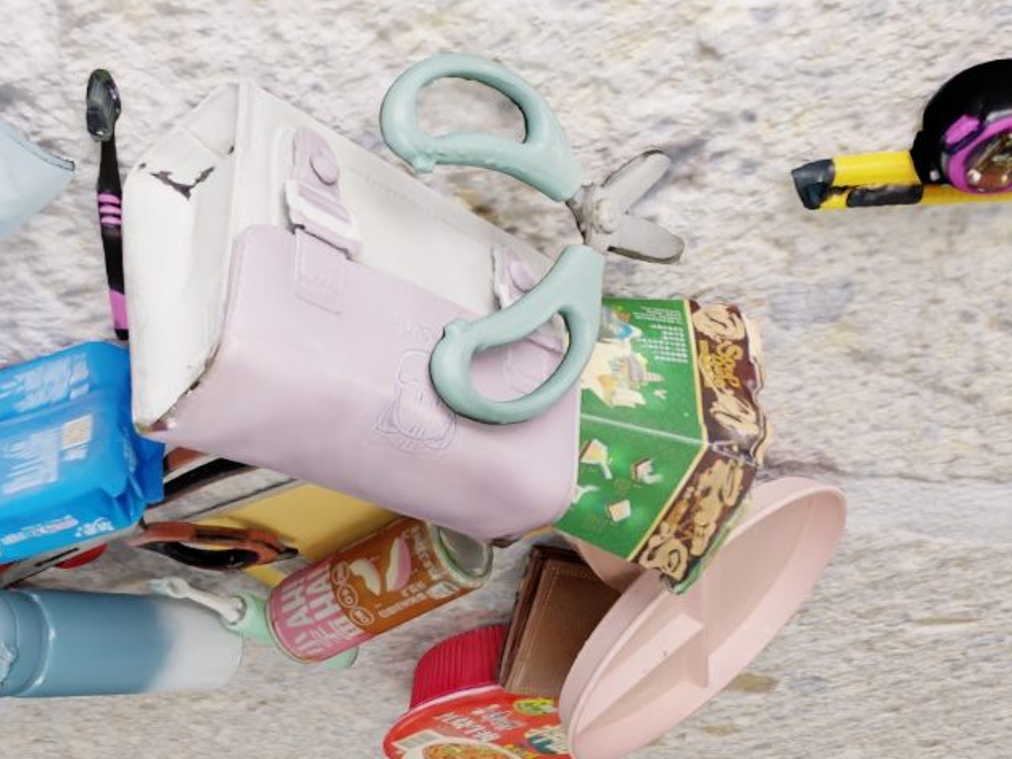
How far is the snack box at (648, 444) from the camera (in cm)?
74.1
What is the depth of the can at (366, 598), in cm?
89.6
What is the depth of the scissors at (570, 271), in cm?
60.2
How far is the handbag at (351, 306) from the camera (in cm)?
62.5
